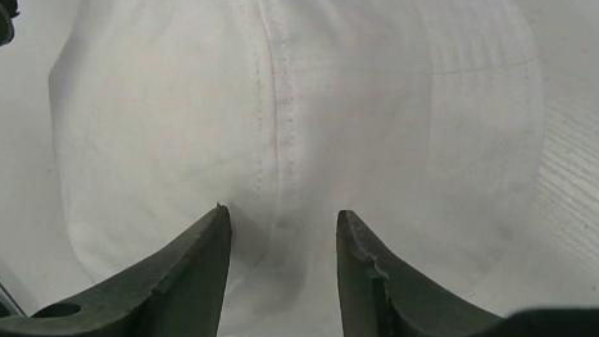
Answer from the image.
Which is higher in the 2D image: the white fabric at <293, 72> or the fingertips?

The white fabric at <293, 72>

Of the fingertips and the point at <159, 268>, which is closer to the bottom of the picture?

The point at <159, 268>

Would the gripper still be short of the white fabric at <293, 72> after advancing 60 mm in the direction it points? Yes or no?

No

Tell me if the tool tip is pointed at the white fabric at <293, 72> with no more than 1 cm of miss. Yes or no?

No

